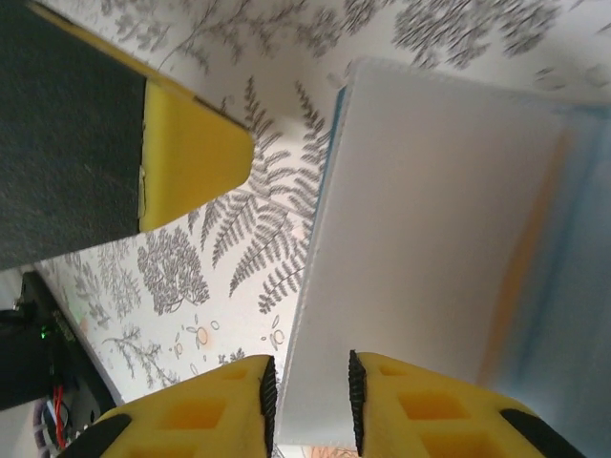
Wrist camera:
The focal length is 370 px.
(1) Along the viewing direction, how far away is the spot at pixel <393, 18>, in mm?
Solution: Roughly 124 mm.
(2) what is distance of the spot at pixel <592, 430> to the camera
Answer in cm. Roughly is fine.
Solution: Roughly 9 cm.
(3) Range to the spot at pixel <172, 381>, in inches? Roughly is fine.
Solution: Roughly 9 in.
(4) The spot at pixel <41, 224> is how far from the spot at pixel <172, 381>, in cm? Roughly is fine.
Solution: Roughly 17 cm.
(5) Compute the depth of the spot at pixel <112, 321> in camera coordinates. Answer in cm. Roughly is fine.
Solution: Roughly 27 cm.
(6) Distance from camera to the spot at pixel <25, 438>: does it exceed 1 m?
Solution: No.
